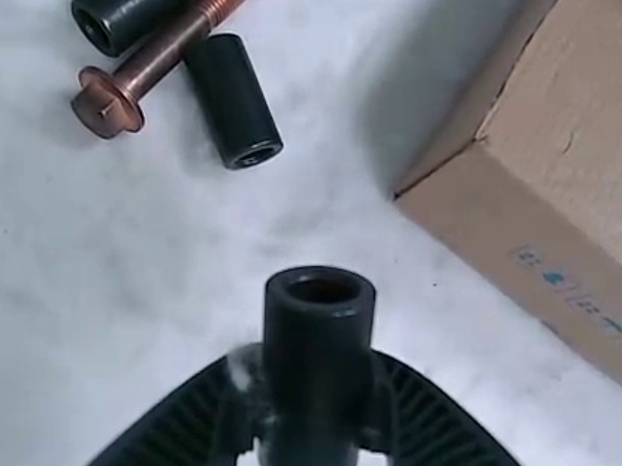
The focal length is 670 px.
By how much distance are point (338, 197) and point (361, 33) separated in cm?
5.6

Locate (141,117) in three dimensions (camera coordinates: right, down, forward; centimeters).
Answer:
(-4.4, -3.0, 18.0)

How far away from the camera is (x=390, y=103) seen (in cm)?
21.3

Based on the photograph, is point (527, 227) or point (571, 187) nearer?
point (527, 227)

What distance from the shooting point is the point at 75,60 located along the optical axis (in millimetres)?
194

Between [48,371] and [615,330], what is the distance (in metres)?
0.149

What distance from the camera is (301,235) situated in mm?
194

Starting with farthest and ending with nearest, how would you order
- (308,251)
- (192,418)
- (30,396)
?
(308,251) → (30,396) → (192,418)

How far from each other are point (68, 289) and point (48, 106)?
0.051 m

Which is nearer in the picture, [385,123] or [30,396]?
[30,396]

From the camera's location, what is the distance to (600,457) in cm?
19.7

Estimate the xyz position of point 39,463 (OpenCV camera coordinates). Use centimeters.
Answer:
(-6.4, 5.5, 16.2)

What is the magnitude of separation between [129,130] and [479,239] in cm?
9.9

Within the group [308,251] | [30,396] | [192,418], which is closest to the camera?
[192,418]

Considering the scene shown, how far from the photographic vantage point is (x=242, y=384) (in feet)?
0.386

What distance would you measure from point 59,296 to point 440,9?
150mm

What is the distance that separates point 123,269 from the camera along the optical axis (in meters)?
0.180

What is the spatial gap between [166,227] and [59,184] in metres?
0.029

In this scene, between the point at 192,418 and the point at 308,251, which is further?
the point at 308,251

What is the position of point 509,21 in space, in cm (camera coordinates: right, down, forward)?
(6.8, -7.2, 23.2)

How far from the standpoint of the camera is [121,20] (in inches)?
7.15

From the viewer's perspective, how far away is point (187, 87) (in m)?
0.198

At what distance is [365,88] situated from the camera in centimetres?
21.3
